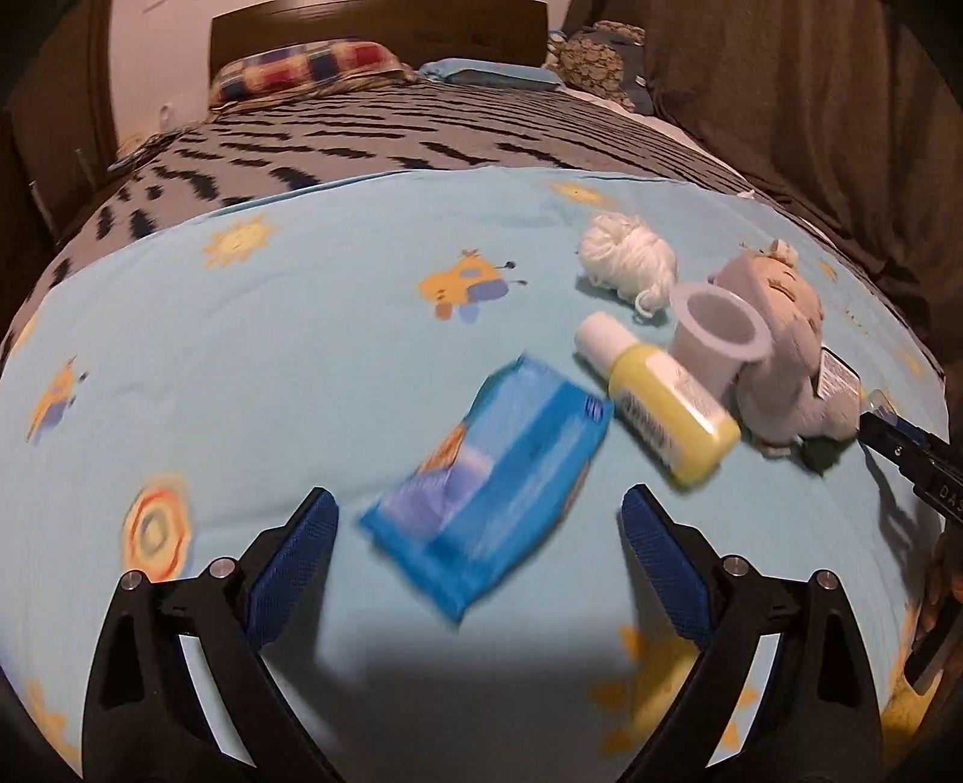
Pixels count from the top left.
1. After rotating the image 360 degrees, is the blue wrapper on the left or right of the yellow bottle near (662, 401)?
left
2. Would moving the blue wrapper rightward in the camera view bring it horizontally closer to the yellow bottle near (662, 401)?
yes
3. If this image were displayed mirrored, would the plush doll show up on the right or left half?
left
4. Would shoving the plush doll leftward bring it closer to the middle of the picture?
yes
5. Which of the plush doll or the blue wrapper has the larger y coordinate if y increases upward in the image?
the plush doll
